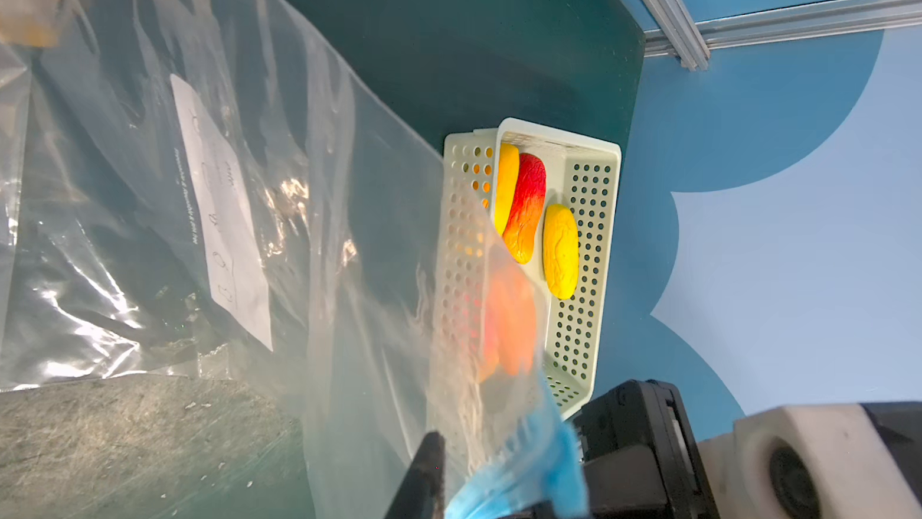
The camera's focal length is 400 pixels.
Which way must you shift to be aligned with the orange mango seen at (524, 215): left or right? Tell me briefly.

That's right.

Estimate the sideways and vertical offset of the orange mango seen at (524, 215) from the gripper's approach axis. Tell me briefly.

Move the gripper 40mm right and 112mm down.

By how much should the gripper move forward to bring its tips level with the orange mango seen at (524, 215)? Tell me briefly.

Looks like 323mm.

